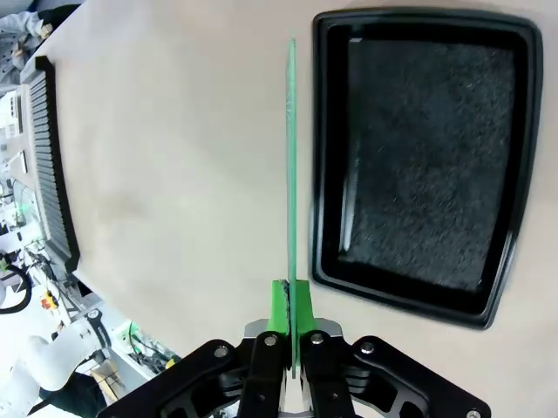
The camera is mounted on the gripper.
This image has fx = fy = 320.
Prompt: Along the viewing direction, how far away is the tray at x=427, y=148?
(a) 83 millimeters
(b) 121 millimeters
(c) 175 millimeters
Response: c

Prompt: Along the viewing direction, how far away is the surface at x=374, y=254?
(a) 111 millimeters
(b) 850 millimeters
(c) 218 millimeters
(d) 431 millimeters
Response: c

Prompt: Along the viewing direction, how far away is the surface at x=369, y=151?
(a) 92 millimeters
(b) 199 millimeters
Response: b

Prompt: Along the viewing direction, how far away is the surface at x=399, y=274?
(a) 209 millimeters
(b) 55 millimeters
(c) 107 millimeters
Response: a

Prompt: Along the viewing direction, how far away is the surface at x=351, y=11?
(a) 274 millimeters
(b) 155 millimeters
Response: b

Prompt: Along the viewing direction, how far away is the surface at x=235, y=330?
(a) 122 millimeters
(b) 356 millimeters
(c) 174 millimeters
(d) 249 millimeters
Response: b

